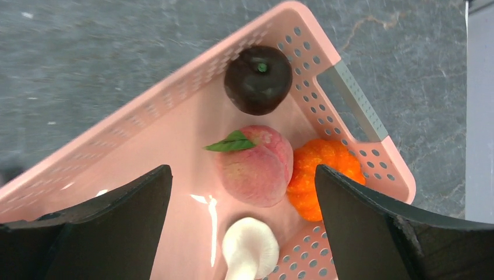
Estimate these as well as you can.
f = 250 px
In the wrist camera image, does the orange pumpkin need to be moved right or left to be at the pink basket @ (x=182, y=115)?
A) left
B) right

A) left

in the picture, is the white mushroom down or up relative to the pink basket @ (x=182, y=115)?
A) down
B) up

A) down

To move the orange pumpkin @ (x=321, y=151) onto the spot where the white mushroom @ (x=251, y=247) is, which way and how far in camera left/right, up/down and forward/back?
A) 67 millimeters to the right, then 94 millimeters down, then 6 millimeters forward
B) 67 millimeters to the left, then 94 millimeters up, then 6 millimeters forward
C) 67 millimeters to the left, then 94 millimeters down, then 6 millimeters forward
D) 67 millimeters to the right, then 94 millimeters up, then 6 millimeters forward

C) 67 millimeters to the left, then 94 millimeters down, then 6 millimeters forward

